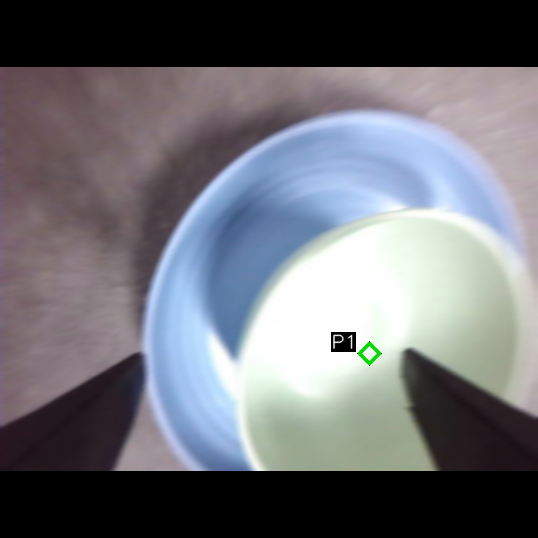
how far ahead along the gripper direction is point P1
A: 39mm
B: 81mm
B
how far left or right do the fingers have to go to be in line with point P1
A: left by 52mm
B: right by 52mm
B
